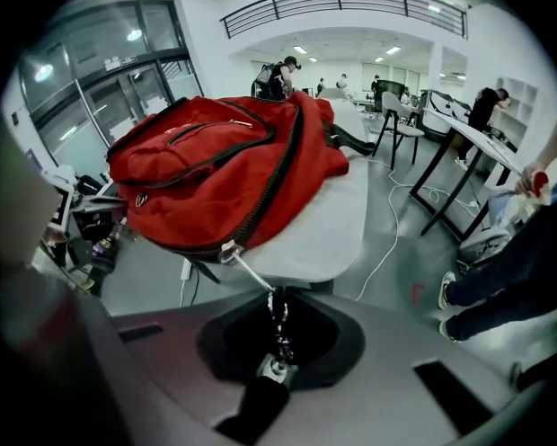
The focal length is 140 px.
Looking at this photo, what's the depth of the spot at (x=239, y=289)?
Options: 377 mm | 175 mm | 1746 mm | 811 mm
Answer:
811 mm
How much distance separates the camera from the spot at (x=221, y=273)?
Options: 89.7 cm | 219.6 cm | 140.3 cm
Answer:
89.7 cm
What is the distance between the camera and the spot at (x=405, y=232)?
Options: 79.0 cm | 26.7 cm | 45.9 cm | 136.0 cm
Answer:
79.0 cm
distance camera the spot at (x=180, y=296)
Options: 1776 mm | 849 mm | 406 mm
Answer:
849 mm
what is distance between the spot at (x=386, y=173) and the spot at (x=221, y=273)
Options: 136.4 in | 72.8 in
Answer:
72.8 in
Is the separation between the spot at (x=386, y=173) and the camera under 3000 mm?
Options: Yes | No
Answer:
Yes
